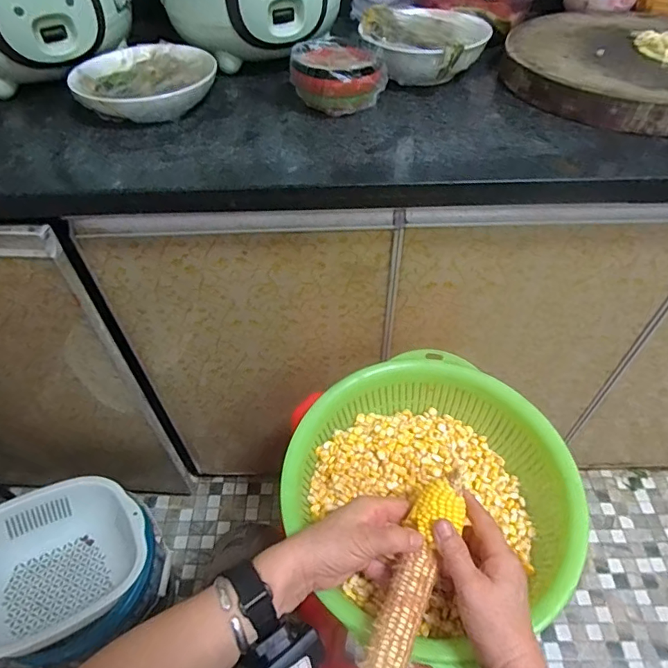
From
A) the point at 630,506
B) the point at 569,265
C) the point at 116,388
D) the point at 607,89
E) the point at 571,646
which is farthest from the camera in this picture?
the point at 630,506

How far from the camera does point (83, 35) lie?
618 mm

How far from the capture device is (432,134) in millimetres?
562

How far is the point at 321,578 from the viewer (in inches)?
16.38

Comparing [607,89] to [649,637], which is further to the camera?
[649,637]

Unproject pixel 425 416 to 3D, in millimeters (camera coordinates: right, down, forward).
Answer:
(121, 110, 625)

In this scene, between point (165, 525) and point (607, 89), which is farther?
point (165, 525)

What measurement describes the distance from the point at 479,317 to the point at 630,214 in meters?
0.231

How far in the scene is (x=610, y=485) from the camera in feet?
3.582

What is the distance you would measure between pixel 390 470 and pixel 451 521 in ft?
0.450

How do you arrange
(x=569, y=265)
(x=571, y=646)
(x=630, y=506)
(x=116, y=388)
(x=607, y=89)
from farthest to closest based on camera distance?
(x=630, y=506), (x=571, y=646), (x=116, y=388), (x=569, y=265), (x=607, y=89)

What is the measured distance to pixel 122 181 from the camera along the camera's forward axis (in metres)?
0.503

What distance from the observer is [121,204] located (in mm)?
518

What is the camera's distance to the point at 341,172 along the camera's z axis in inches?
20.19

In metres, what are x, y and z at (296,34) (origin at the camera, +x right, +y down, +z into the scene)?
(-0.051, -0.413, 0.650)

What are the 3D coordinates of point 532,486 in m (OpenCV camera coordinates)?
(0.233, 0.178, 0.552)

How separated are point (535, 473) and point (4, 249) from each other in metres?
0.682

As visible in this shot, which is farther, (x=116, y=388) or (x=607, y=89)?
(x=116, y=388)

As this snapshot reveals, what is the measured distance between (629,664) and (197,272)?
1034 mm

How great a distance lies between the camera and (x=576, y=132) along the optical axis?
1.844ft

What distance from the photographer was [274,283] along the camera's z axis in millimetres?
642

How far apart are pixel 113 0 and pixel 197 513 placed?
0.963 m

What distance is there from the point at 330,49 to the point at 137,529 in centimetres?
78.7
